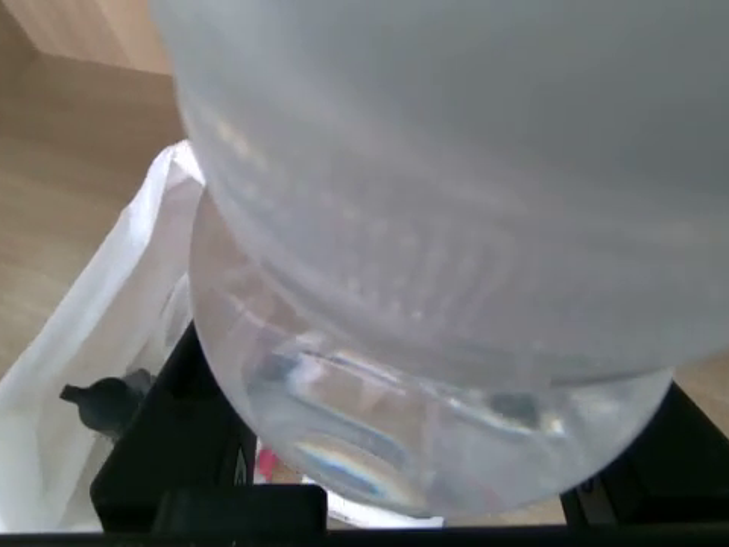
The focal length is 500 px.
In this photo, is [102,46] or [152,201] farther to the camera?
[102,46]

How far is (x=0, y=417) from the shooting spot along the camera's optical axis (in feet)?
1.132

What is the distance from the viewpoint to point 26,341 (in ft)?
1.467

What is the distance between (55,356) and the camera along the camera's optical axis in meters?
0.380

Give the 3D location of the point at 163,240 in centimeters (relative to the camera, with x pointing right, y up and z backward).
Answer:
(-17.9, 2.9, -43.4)

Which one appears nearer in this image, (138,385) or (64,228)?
(138,385)

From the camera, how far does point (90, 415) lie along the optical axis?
28.5 cm

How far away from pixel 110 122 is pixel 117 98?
1.91 inches

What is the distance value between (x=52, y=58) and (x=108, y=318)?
519mm

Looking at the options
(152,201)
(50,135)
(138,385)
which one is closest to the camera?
(138,385)

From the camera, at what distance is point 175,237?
0.440 m

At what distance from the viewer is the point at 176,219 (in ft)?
1.435

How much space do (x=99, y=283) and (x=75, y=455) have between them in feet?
0.450

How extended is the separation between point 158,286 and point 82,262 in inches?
4.70

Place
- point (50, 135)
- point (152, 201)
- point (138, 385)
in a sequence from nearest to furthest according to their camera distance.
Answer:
point (138, 385) < point (152, 201) < point (50, 135)

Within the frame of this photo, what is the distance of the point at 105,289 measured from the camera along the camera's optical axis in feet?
1.329

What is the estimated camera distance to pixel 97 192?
54.4 centimetres

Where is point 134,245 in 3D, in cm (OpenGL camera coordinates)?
(-19.8, 2.4, -41.6)

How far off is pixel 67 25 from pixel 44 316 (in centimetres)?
43.6

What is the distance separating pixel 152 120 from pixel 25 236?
0.666 ft

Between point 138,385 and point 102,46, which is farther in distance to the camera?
point 102,46

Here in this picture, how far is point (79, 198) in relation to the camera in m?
0.540

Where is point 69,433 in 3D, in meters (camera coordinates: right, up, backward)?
(-0.235, -0.127, -0.382)
